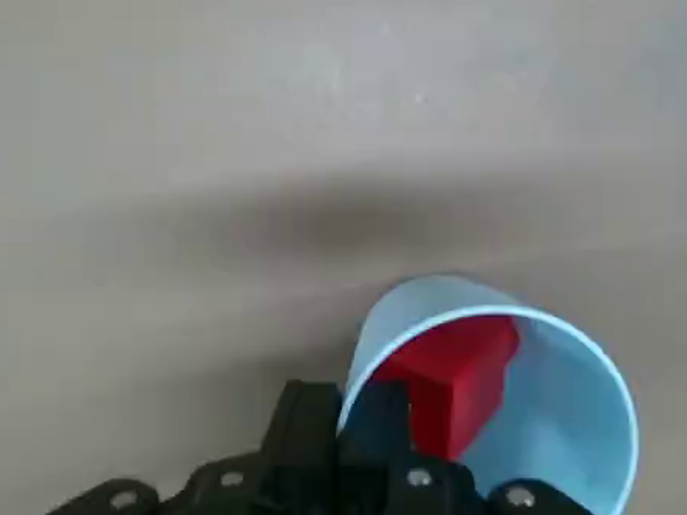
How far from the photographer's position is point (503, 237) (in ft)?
0.72

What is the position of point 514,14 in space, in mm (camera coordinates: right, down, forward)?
(60, -86, 204)

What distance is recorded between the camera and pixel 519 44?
0.20 metres

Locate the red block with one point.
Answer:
[455,378]

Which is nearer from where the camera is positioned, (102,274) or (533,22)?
(533,22)

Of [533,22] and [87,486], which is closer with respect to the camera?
[533,22]

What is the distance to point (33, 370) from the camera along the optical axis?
9.31 inches

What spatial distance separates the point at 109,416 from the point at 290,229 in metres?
0.10

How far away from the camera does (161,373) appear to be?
0.23 meters

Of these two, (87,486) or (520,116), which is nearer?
(520,116)

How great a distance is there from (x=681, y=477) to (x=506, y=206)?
13.1 cm

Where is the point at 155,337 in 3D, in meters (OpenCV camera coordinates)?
(-0.070, 0.030, 0.232)

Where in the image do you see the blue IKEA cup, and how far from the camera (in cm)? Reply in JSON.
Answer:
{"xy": [565, 421], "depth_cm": 16.7}

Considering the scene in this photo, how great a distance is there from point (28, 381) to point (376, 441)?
0.17 metres

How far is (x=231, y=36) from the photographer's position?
0.21 metres

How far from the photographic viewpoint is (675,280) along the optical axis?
0.22m

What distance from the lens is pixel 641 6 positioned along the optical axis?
201mm

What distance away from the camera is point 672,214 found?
0.702 feet

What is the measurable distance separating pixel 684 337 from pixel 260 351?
162 mm
